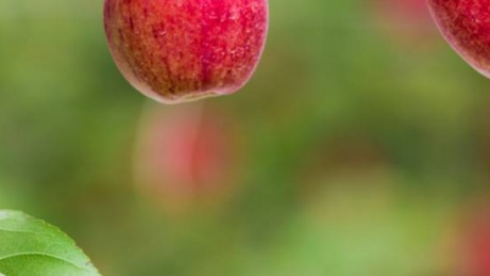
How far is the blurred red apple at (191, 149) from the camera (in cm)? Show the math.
Endpoints: (183, 105), (183, 207)
Actual size ≈ 9.5 cm
Apparent size = 207 - 105 = 102 px
Focal length ≈ 5220 px
Distance = focal length * actual size / apparent size = 5220 * 9.5 / 102 = 486.2 cm
